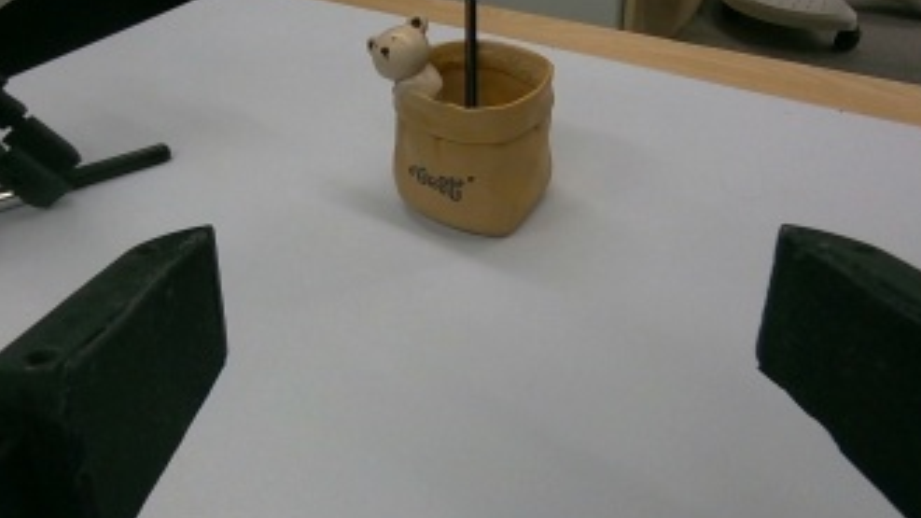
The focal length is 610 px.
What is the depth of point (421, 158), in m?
0.30
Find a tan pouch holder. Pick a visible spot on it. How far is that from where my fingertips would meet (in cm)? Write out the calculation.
Where the fingertips would meet: pixel (483, 248), depth ≈ 11.2 cm
Tan pouch holder: pixel (468, 144), depth ≈ 27.9 cm
Ahead = object depth - fingertip depth = 27.9 - 11.2 = 16.7 cm
Right of the fingertips ≈ 0.7 cm
Down from the fingertips ≈ -3.8 cm
Total distance = √(ahead² + right² + down²) = √(16.7² + 0.7² + (-3.8)²) = 17.1 cm
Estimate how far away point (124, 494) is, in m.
0.07
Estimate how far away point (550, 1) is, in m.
1.58
